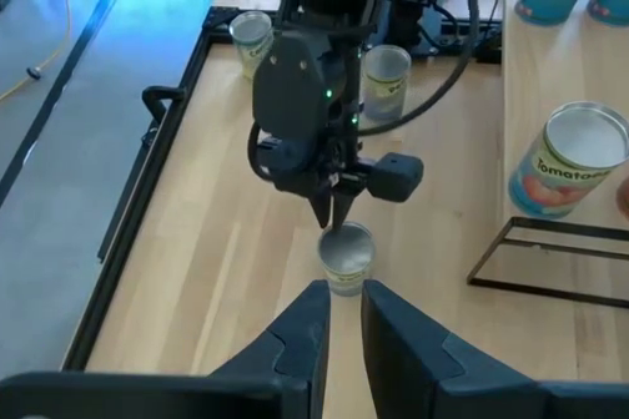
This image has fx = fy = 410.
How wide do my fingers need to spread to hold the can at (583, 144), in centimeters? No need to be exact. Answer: It measures about 6 cm.
